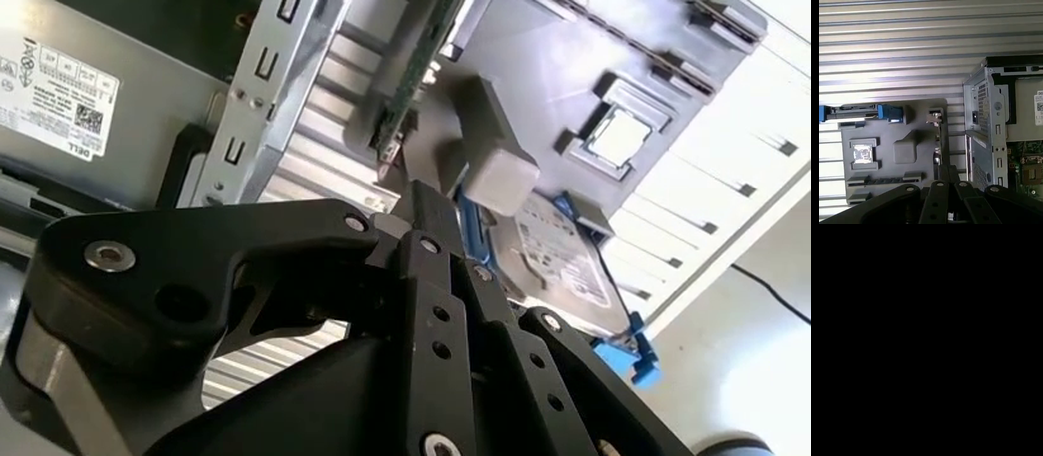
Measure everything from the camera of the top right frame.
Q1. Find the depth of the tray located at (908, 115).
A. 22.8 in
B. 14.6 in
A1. B

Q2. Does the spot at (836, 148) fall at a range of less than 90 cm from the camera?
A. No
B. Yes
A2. B

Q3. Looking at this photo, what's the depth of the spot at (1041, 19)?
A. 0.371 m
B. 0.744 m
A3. A

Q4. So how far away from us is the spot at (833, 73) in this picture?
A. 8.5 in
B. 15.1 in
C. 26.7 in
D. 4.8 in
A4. B

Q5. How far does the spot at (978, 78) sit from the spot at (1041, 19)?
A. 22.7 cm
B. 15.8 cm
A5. A

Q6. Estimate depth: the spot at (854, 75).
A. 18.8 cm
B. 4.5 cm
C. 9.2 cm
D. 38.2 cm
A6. D

